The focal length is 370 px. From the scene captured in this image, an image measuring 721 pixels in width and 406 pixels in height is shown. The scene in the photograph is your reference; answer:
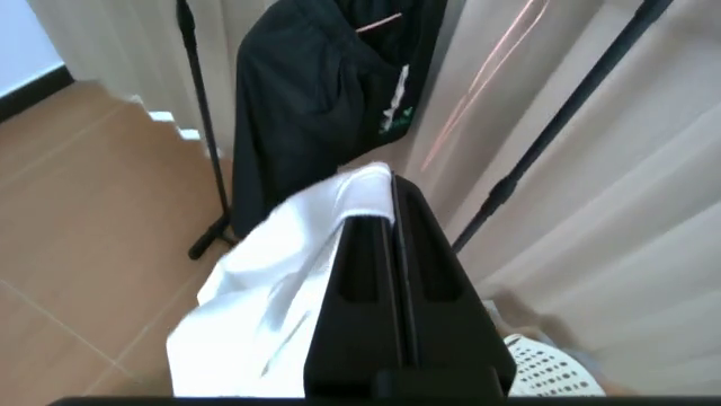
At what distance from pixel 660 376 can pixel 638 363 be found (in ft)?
0.225

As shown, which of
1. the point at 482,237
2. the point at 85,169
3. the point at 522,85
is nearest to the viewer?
the point at 522,85

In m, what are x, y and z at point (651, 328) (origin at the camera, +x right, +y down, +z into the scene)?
(0.815, 0.344, 1.012)

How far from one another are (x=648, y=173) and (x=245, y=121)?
749mm

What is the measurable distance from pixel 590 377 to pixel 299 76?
1.087m

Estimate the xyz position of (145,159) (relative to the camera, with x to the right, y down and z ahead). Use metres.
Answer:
(-0.856, -0.181, 1.479)

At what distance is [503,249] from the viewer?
1080 mm

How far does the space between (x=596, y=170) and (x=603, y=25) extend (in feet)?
0.994

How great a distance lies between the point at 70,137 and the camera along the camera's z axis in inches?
56.94

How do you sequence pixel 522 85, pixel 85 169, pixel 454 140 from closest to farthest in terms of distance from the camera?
1. pixel 522 85
2. pixel 454 140
3. pixel 85 169

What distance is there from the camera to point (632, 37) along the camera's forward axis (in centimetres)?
40.3

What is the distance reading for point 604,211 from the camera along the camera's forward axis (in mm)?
823

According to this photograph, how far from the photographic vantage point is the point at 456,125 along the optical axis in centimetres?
88.5

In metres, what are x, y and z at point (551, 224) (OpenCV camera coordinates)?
(0.475, 0.050, 0.900)

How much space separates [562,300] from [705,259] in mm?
397

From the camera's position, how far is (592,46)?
58.5 centimetres

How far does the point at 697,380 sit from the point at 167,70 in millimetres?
1964

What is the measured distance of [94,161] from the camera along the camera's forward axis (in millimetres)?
1416

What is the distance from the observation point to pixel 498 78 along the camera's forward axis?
0.739 metres

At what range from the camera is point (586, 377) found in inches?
39.85

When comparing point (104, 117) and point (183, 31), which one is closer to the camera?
point (183, 31)

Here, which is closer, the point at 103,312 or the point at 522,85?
the point at 522,85

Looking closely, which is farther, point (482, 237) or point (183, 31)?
point (482, 237)
